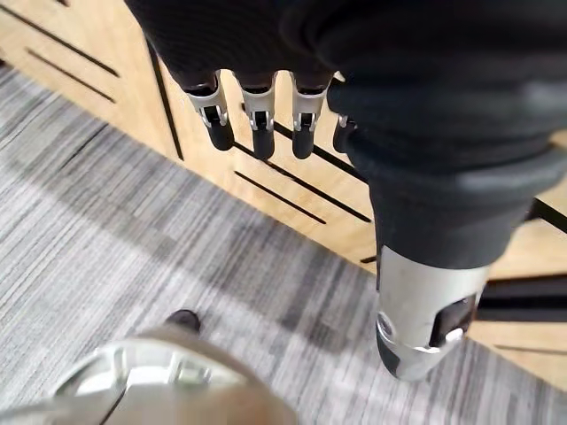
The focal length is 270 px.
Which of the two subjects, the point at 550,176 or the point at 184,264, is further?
the point at 184,264

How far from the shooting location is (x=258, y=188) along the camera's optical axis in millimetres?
559

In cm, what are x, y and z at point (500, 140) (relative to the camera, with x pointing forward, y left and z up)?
(5.1, -3.9, 1.5)

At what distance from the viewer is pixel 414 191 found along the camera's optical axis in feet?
0.207

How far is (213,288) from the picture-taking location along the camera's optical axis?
64.7 cm

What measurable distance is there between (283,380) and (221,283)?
0.269 m

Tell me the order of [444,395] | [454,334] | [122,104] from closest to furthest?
[454,334]
[122,104]
[444,395]

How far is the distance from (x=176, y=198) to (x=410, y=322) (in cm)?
68.5

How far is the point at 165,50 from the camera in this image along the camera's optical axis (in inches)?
3.20

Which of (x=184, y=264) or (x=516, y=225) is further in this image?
(x=184, y=264)

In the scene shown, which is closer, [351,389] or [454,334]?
[454,334]

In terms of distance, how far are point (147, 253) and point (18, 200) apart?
320 mm

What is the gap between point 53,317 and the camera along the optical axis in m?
0.570

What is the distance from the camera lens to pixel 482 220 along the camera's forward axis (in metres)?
0.063

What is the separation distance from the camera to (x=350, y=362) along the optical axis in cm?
67.2

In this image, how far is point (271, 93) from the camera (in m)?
0.140

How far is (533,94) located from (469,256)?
1.57 inches

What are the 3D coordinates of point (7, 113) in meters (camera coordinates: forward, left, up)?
(0.666, 0.715, 0.270)

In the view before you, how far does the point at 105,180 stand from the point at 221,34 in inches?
29.14

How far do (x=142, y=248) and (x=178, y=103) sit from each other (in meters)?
0.361

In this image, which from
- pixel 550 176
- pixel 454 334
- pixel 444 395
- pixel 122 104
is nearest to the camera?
pixel 550 176

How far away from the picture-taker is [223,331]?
62.8 cm

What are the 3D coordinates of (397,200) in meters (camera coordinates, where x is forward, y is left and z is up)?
(0.068, -0.027, 0.005)
